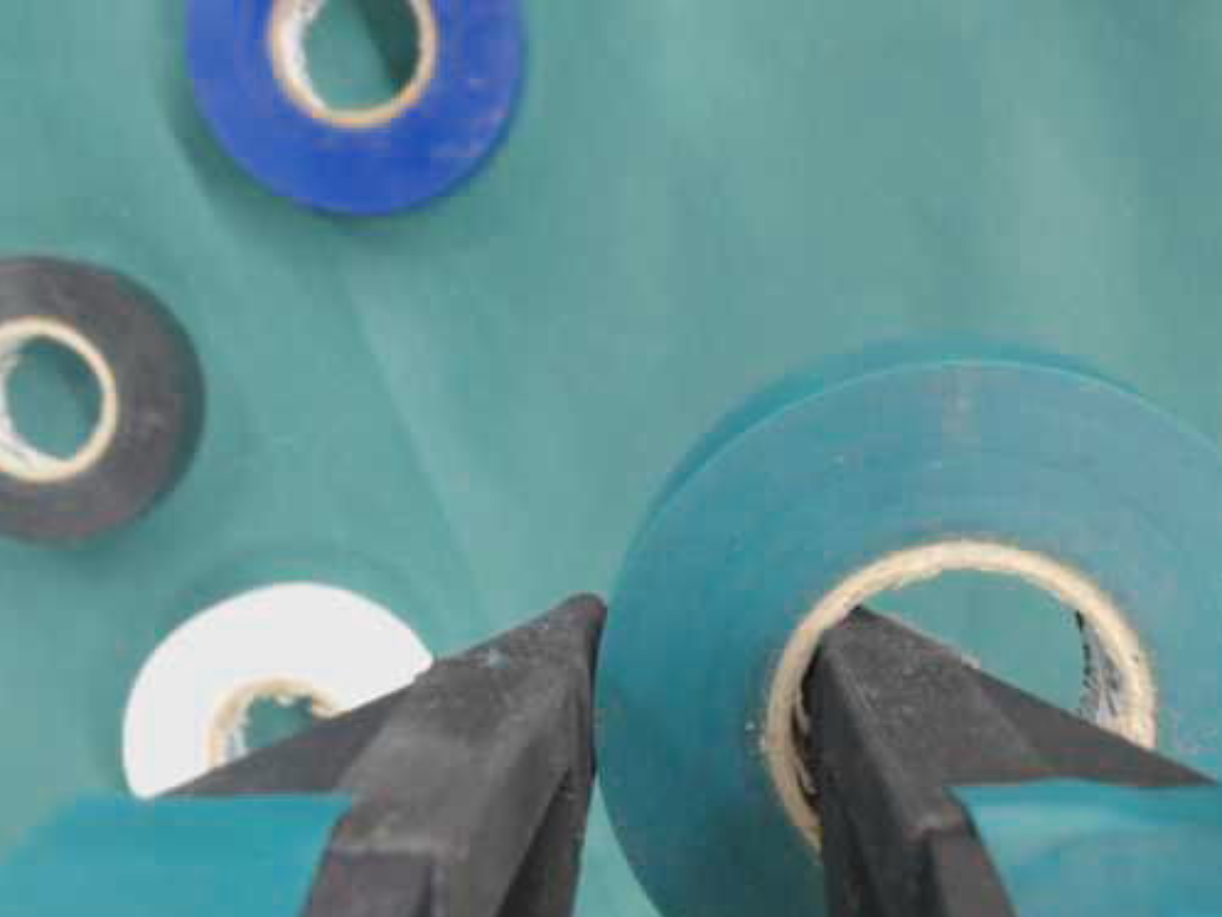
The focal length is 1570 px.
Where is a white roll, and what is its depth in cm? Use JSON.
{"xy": [288, 640], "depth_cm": 37.4}
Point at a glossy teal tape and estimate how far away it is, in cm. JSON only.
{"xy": [879, 453], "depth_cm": 12.9}
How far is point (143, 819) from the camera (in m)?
0.081
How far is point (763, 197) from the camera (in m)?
0.375
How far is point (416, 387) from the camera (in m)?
0.382
